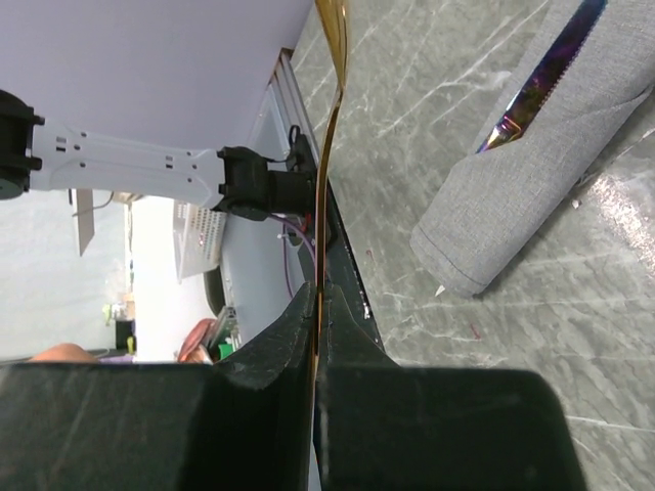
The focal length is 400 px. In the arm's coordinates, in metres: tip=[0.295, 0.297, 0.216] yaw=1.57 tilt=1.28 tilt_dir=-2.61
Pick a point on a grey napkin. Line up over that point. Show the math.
Grey napkin: pixel (498, 193)
Where the gripper would land: (609, 288)
Gap right in the image ≈ -0.058 m
Gap up in the image ≈ 0.068 m
Image right, in the arm's axes = (cos(yaw), sin(yaw)) = (cos(1.57), sin(1.57)) = (0.001, 1.000)
Image up, in the arm's axes = (-sin(yaw), cos(yaw)) = (-1.000, 0.001)
Move = gap right · image right + gap up · image up = -0.058 · (0.001, 1.000) + 0.068 · (-1.000, 0.001) = (-0.068, -0.058) m
New position = tip + move = (0.295, 0.297) + (-0.068, -0.058) = (0.227, 0.239) m
Length of the move = √((-0.068)² + (-0.058)²) = 0.089 m
Lined up before the move (within 0.02 m)? 0.089 ≥ 0.02, so no
